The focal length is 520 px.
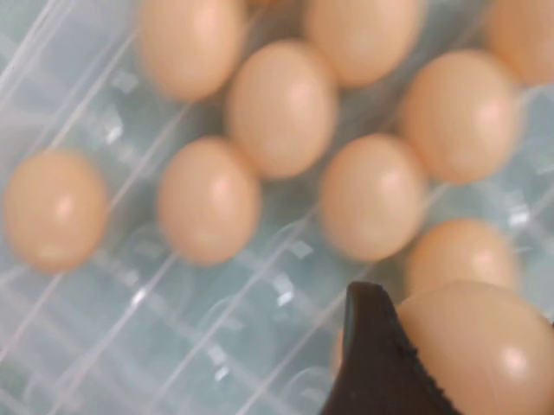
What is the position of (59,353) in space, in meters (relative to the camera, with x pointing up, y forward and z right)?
(-0.074, 0.281, -0.113)

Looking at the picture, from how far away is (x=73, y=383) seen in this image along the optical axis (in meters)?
0.28

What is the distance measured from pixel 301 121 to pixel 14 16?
5.83 inches

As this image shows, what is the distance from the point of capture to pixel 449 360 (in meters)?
0.10

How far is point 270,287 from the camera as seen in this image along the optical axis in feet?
0.86

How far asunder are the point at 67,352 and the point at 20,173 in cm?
10.7

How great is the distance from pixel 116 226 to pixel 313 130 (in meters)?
0.12

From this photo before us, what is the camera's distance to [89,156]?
254 mm

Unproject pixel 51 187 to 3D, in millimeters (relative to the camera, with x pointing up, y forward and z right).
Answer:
(12, 226, -94)

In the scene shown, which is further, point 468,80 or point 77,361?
point 77,361

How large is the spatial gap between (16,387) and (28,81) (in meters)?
0.16

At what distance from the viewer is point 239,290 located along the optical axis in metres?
0.27

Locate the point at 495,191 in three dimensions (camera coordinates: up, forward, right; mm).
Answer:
(10, 236, 100)

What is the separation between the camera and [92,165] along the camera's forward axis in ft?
0.83

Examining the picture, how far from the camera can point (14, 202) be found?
222 millimetres

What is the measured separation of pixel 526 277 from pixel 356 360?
19.1 centimetres

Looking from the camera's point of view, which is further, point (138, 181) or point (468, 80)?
point (138, 181)

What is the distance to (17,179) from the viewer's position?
22.2cm

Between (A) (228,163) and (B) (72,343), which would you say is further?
(B) (72,343)

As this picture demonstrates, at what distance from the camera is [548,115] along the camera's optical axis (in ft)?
0.75

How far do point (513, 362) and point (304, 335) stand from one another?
16.9 centimetres
